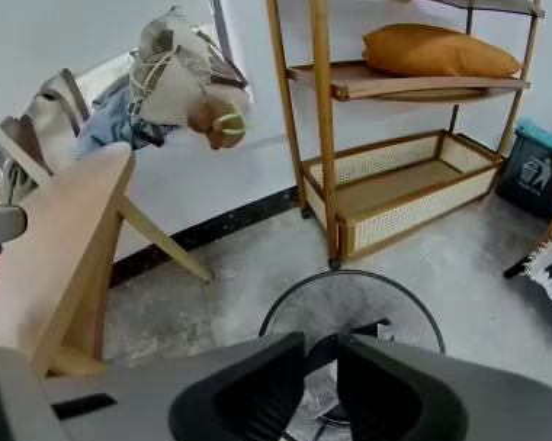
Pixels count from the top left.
Operator: Length of the straight line joining the spot at (x=307, y=306) and the spot at (x=440, y=84) in inches?
Robot: Close to 17.7 in.
Operator: From this vantage point, how far off is the spot at (x=301, y=241) in inches?
Robot: 27.2 in or so.
Operator: which is nearer, the spot at (x=522, y=218) or the spot at (x=440, y=84)
Robot: That would be the spot at (x=440, y=84).
Operator: closest to cam between the spot at (x=307, y=306) and the spot at (x=390, y=228)?
Robot: The spot at (x=307, y=306) is closer to the camera.
